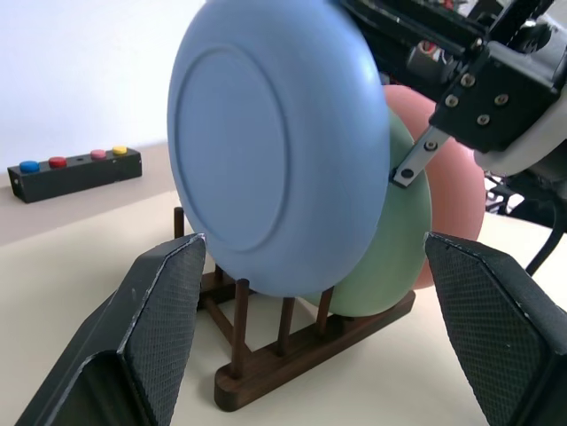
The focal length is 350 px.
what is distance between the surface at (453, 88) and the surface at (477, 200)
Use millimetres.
153
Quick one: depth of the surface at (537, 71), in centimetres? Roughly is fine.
13
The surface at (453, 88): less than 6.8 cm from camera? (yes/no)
no
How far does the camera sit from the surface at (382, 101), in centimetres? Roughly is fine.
17
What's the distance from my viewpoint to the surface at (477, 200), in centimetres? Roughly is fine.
27
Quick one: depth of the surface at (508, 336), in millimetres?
65
